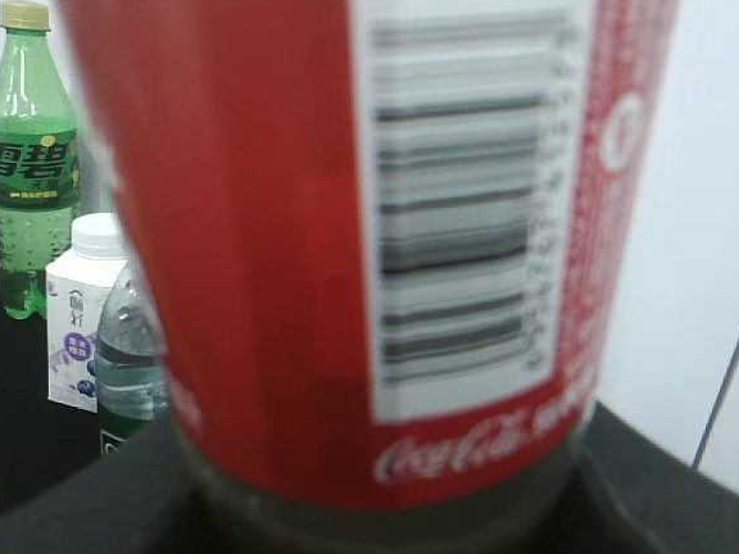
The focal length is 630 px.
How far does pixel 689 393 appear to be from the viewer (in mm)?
438

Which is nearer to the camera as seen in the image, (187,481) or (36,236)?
(187,481)

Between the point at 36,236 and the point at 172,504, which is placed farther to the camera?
the point at 36,236

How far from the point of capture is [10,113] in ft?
1.429

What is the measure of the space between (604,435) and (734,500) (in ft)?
0.057

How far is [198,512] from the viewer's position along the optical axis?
7.6 cm

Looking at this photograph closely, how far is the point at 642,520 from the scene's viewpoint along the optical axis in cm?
6.2

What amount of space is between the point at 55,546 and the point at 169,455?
1.9 centimetres

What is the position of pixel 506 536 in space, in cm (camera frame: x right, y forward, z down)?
(1.6, 7.6, 3.1)

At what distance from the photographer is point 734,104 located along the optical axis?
0.366 metres

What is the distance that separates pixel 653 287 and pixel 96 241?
36.6 centimetres

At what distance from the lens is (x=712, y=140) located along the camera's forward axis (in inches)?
14.77

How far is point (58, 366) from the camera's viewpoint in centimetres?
44.8

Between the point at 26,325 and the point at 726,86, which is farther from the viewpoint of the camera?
the point at 26,325

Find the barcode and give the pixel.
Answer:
(399,218)

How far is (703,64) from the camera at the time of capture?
0.361 meters

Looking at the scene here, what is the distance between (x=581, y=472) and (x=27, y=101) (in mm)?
470

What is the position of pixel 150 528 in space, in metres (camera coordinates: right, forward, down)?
(-0.022, 0.065, 0.025)
